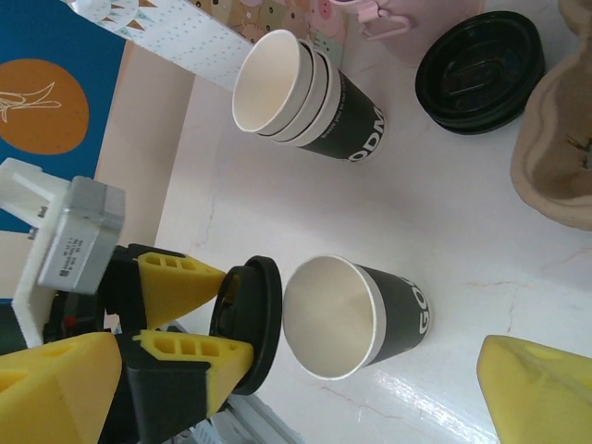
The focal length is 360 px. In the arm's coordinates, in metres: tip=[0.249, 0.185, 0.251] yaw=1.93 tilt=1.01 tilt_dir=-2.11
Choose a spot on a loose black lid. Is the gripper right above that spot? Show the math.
Loose black lid: at (250, 324)
Going straight down, the gripper lands at: (535, 329)
Offset right in the picture ~ -0.102 m
Offset up in the picture ~ 0.005 m
Picture right, in the arm's axes = (cos(yaw), sin(yaw)) = (cos(1.93), sin(1.93)) = (-0.352, 0.936)
Picture up, in the arm's axes = (-sin(yaw), cos(yaw)) = (-0.936, -0.352)
Move = offset right * picture right + offset up * picture up = -0.102 * (-0.352, 0.936) + 0.005 * (-0.936, -0.352) = (0.031, -0.097) m
New position = tip + move = (0.249, 0.185) + (0.031, -0.097) = (0.280, 0.088) m
Distance to move = sqrt(0.031**2 + (-0.097)**2) = 0.102 m
Lined up (within 0.02 m)? 0.102 >= 0.02, so no
